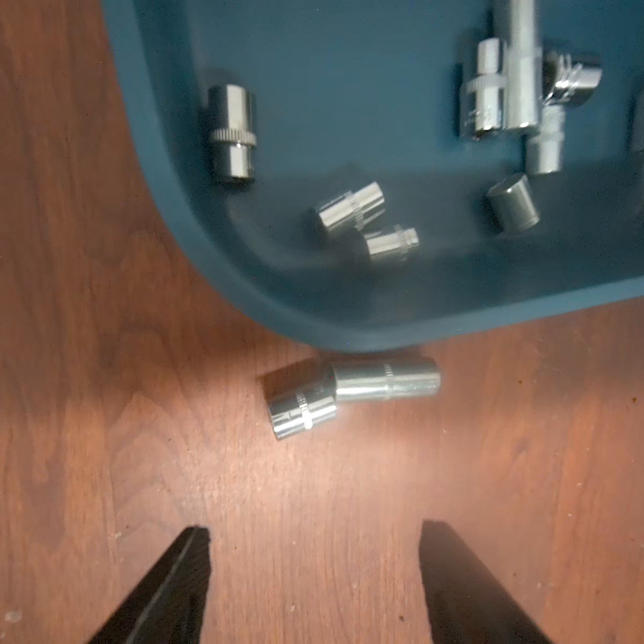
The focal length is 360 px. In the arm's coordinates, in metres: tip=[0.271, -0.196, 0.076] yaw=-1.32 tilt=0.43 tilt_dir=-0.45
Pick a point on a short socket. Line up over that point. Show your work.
Short socket: at (231, 101)
Spot straight below the gripper: (285, 445)
Offset right in the image ~ -0.016 m
Offset up in the image ~ 0.115 m
Image right, in the arm's axes = (cos(yaw), sin(yaw)) = (cos(-1.32), sin(-1.32)) = (0.248, -0.969)
Image up, in the arm's axes = (-sin(yaw), cos(yaw)) = (0.969, 0.248)
Move = offset right * image right + offset up * image up = -0.016 * (0.248, -0.969) + 0.115 * (0.969, 0.248) = (0.107, 0.044) m
Target = tip + move = (0.271, -0.196) + (0.107, 0.044) = (0.378, -0.152) m
Length of the move = sqrt(0.107**2 + 0.044**2) = 0.116 m
Lined up before moving (within 0.02 m)? 0.116 >= 0.02, so no
